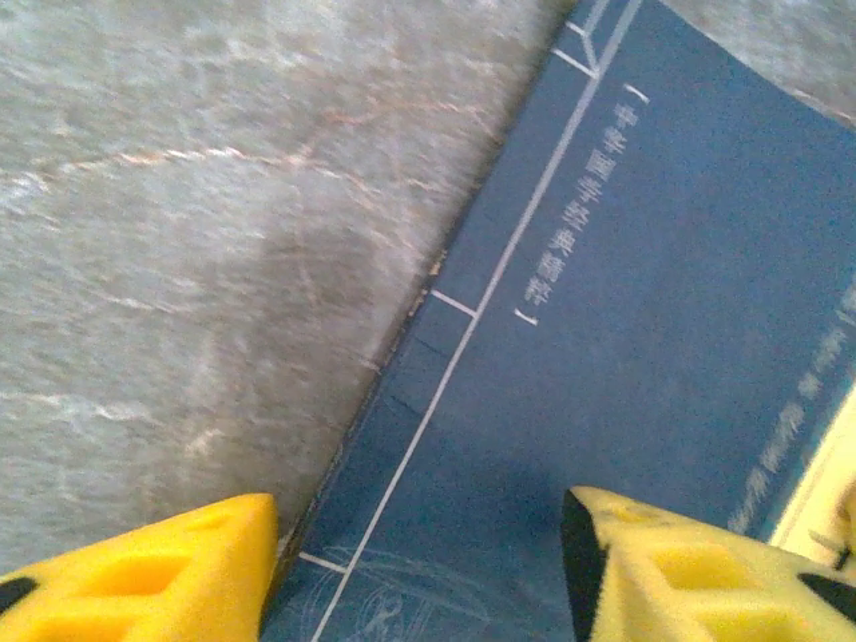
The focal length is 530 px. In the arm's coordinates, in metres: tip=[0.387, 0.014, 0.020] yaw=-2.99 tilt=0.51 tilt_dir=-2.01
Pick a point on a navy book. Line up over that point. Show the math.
Navy book: at (642, 335)
Going straight down, the gripper lands at: (424, 512)
Offset right in the image ≈ 0.043 m
Offset up in the image ≈ 0.032 m
Image right, in the arm's axes = (cos(yaw), sin(yaw)) = (cos(-2.99), sin(-2.99)) = (-0.989, -0.151)
Image up, in the arm's axes = (-sin(yaw), cos(yaw)) = (0.151, -0.989)
Move = offset right × image right + offset up × image up = 0.043 × (-0.989, -0.151) + 0.032 × (0.151, -0.989) = (-0.038, -0.038) m
Goal = tip + move = (0.387, 0.014) + (-0.038, -0.038) = (0.349, -0.024) m
Distance to move = √((-0.038)² + (-0.038)²) = 0.054 m
Lined up already (within 0.02 m)? 0.054 ≥ 0.02, so no
